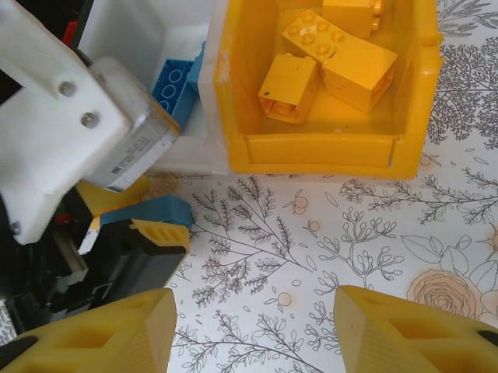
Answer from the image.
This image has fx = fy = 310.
true distance the blue brick @ (172, 92) to the yellow lego @ (289, 88):
11.3 cm.
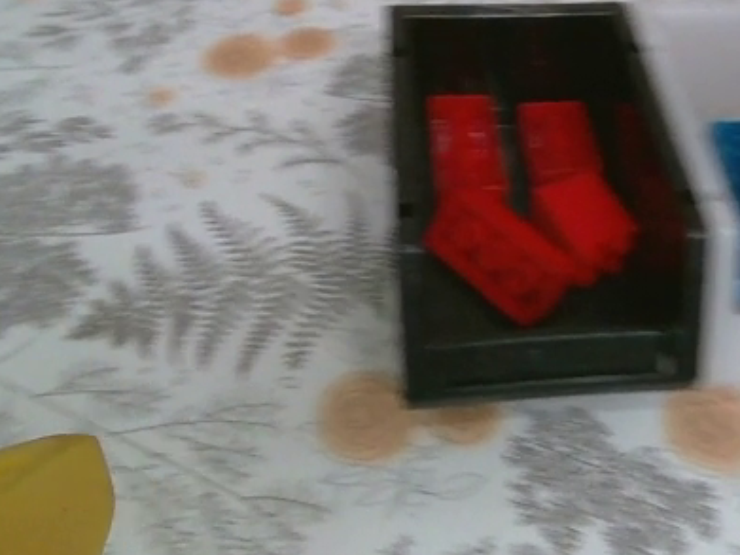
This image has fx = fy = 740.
true distance the black bin @ (623, 334) to the red lego @ (483, 241):
7.7 cm.
